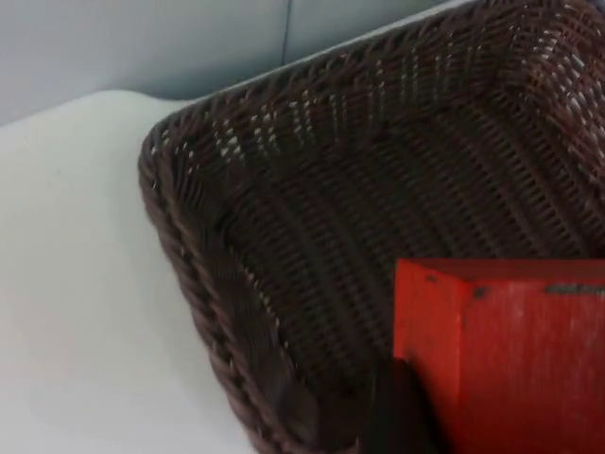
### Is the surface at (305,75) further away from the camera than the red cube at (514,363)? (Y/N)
Y

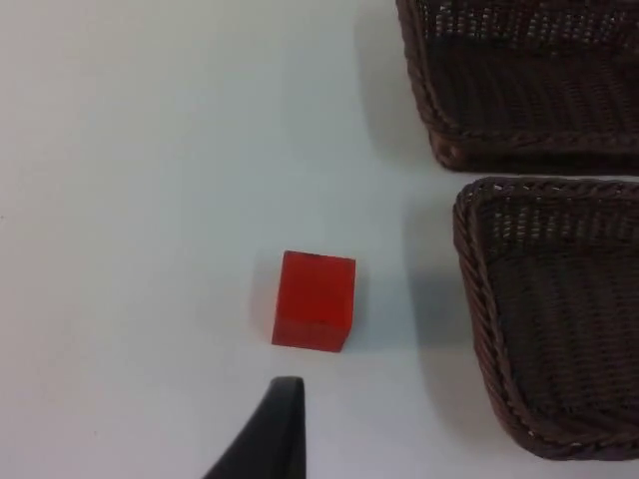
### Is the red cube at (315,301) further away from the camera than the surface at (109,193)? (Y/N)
N

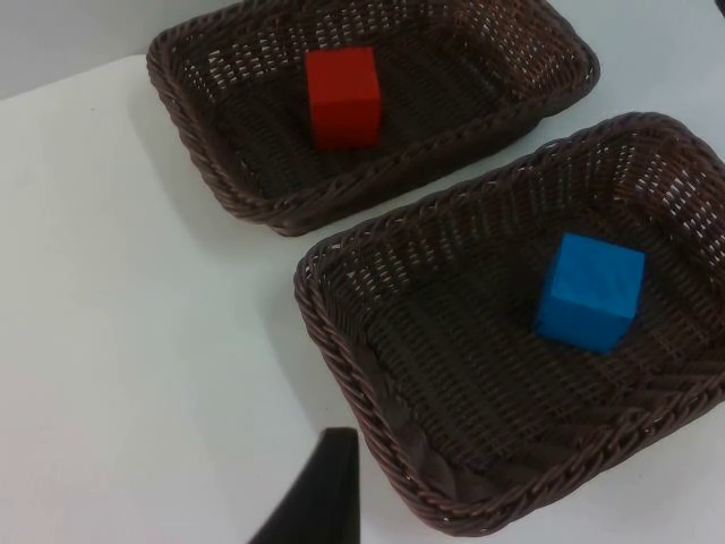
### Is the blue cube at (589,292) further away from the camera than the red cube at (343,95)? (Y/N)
N

